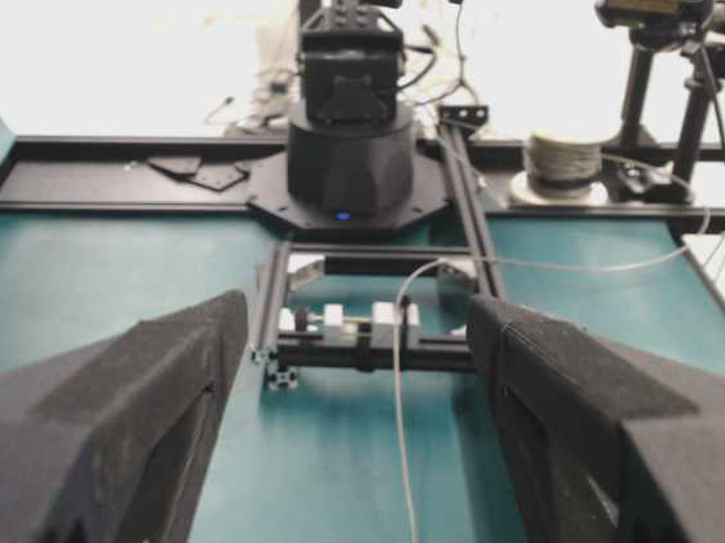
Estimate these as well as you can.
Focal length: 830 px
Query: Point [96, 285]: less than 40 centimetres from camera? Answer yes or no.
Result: No
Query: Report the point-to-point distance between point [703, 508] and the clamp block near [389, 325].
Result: About 46.8 centimetres
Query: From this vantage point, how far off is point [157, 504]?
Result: About 12.5 centimetres
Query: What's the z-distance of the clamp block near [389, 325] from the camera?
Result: About 55.8 centimetres
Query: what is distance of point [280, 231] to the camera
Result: About 77.9 centimetres
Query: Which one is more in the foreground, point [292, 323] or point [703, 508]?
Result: Point [703, 508]
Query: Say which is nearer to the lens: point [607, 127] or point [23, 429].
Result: Point [23, 429]
